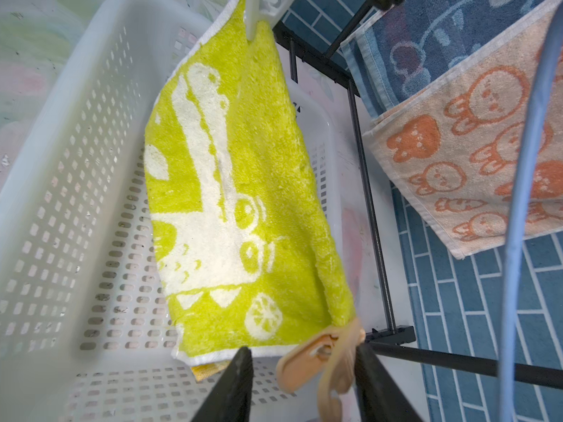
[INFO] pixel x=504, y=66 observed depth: 206 mm.
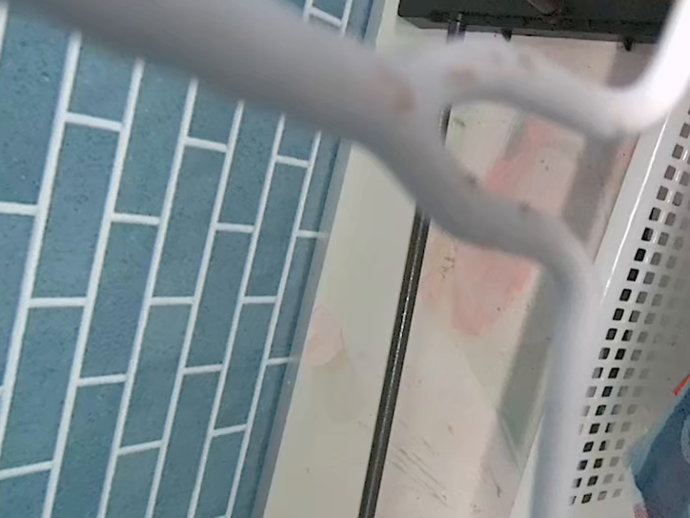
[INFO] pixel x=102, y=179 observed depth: 511 mm.
